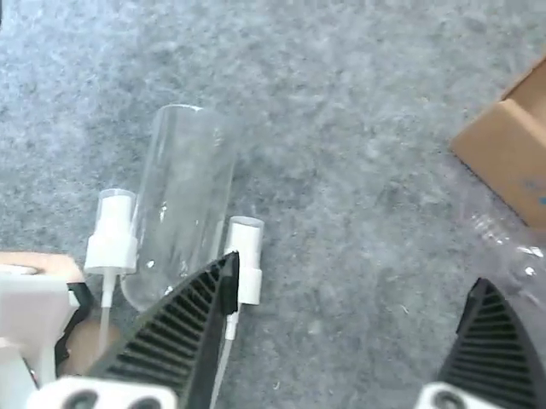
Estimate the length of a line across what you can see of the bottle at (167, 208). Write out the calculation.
True size ≈ 5.0 cm
Edge pixels: (136, 203), (223, 219)
Apparent size = √((223 − 136)² + (219 − 203)²) = 88 px
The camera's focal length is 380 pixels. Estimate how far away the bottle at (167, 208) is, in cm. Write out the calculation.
Distance from the camera = focal length × true size ÷ apparent size = 380 × 5.0 ÷ 88 = 21.6 cm
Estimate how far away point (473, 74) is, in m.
0.225
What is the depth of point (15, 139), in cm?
23.3
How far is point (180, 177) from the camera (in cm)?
21.8
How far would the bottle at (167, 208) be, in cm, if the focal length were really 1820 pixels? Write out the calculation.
Distance from the camera = focal length × true size ÷ apparent size = 1820 × 5.0 ÷ 88 = 103.4 cm
